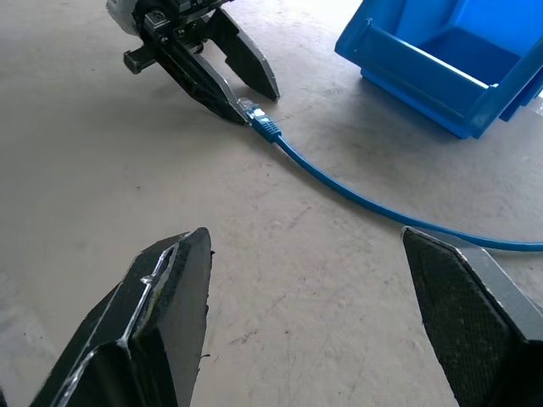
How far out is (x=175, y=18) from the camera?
8.66 inches

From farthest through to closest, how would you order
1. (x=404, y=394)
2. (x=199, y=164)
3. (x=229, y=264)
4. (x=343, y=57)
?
1. (x=343, y=57)
2. (x=199, y=164)
3. (x=229, y=264)
4. (x=404, y=394)

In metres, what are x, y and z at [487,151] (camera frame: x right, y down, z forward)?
(0.147, -0.035, 0.221)

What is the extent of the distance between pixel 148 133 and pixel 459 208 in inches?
7.90

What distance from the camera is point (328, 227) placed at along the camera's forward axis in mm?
185

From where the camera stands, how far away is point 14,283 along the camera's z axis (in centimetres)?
16.3

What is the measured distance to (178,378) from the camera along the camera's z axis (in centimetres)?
6.8

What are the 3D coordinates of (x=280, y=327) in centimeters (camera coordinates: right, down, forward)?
(0.6, 5.7, 15.3)

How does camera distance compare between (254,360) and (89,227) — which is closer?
(254,360)

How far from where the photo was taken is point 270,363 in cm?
14.4

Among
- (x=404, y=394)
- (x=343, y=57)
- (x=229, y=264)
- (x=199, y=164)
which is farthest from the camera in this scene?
(x=343, y=57)

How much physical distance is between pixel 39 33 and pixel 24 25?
0.024 m

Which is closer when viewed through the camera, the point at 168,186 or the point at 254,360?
the point at 254,360

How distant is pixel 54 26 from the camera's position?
304 mm

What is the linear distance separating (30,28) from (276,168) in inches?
10.89

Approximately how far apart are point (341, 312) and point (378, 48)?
19.0 centimetres

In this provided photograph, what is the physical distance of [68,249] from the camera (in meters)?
0.174

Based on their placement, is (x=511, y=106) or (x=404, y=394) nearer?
(x=404, y=394)

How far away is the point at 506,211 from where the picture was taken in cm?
19.3

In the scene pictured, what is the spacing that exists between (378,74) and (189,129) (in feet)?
0.478

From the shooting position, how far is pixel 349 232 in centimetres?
18.3

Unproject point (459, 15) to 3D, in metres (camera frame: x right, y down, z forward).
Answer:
(0.185, -0.181, 0.318)

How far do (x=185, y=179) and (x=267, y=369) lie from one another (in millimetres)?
116
